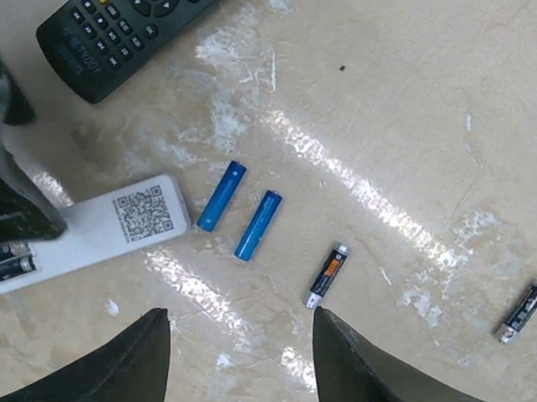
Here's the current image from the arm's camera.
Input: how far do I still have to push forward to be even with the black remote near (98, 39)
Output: 0.159 m
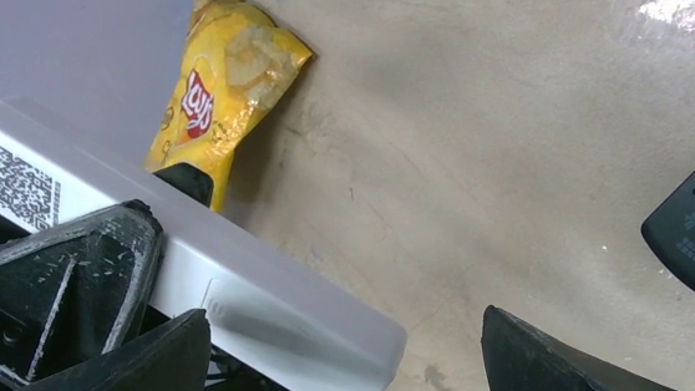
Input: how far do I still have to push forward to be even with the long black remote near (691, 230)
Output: 0.033 m
